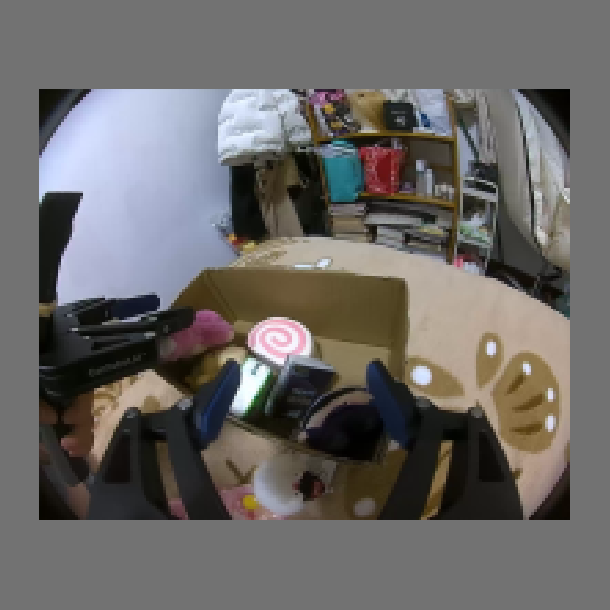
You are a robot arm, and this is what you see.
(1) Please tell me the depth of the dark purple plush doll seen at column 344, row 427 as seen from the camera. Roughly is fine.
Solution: I'd say 101 mm.
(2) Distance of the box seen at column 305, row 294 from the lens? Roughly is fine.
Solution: Estimated at 217 mm.
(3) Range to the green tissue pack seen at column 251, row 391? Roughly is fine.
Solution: Estimated at 160 mm.
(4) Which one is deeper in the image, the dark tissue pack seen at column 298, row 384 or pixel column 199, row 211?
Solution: Pixel column 199, row 211 is further away.
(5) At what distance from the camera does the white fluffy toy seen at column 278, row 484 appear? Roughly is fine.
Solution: Roughly 120 mm from the viewpoint.
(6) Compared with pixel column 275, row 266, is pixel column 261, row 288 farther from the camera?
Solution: no
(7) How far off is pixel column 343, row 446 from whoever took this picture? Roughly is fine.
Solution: Maybe 90 mm.
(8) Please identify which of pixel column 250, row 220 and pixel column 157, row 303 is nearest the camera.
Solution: That would be pixel column 157, row 303.
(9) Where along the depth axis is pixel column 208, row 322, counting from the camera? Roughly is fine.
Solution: It's roughly 194 mm from the lens.
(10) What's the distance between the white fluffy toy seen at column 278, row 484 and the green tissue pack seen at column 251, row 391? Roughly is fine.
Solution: It's about 86 mm.
